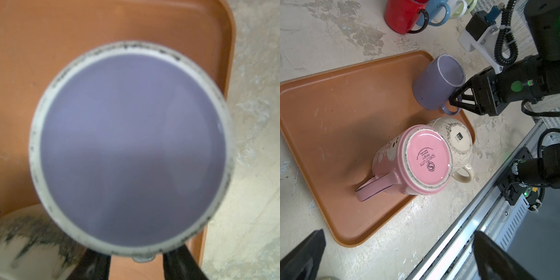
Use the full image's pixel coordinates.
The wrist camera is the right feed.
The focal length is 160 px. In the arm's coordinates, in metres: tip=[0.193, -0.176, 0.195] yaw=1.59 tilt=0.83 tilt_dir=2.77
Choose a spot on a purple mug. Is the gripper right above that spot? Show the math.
Purple mug: pixel (437, 81)
Where the gripper would land: (353, 200)
Gap right in the picture ≈ 0.139 m
Gap up in the picture ≈ 0.208 m
Picture right, in the arm's axes = (cos(yaw), sin(yaw)) = (cos(1.59), sin(1.59)) = (-0.019, 1.000)
Picture up, in the arm's axes = (-sin(yaw), cos(yaw)) = (-1.000, -0.019)
Move = gap right × picture right + gap up × picture up = 0.139 × (-0.019, 1.000) + 0.208 × (-1.000, -0.019) = (-0.211, 0.135) m
New position = tip + move = (0.193, -0.176) + (-0.211, 0.135) = (-0.018, -0.041) m
Distance to move = √((-0.211)² + 0.135²) = 0.250 m
Lined up (within 0.02 m)? 0.250 ≥ 0.02, so no
